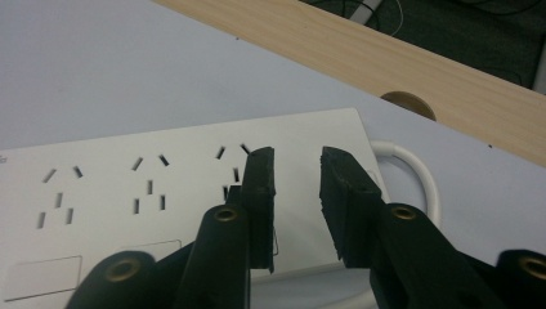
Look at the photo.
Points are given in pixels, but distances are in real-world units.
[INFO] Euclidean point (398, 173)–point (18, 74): 280 mm
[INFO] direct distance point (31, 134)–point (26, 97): 35 mm
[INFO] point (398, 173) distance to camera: 178 mm
